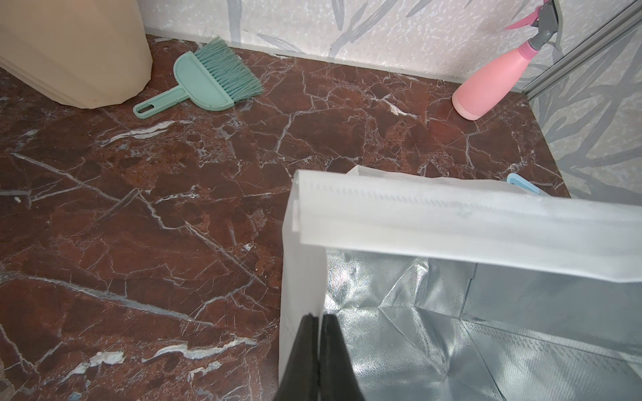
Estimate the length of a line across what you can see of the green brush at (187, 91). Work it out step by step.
Real span ~ 19.0 cm
Endpoints: (138, 117), (243, 63)
Apparent span = sqrt((243 - 138)**2 + (117 - 63)**2) = 118 px
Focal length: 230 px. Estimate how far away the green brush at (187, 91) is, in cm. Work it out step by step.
Distance = focal length * real span / apparent span = 230 * 19.0 / 118 = 37.0 cm
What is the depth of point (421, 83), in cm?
53.5
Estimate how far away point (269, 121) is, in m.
0.399
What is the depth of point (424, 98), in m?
0.520
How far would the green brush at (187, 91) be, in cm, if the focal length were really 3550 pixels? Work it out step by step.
Distance = focal length * real span / apparent span = 3550 * 19.0 / 118 = 571.6 cm
